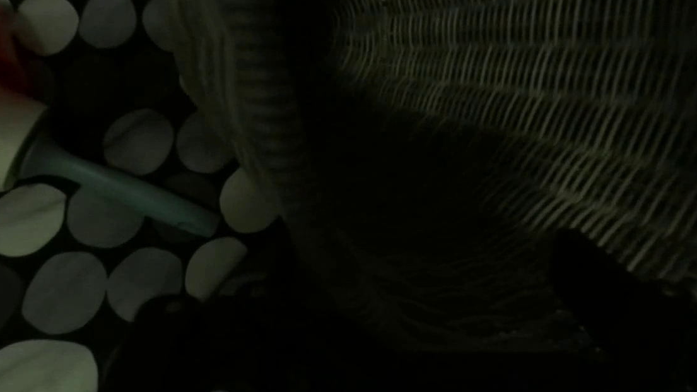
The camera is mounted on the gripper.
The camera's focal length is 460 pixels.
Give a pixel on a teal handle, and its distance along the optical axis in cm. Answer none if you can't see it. (135, 192), 32.0 cm
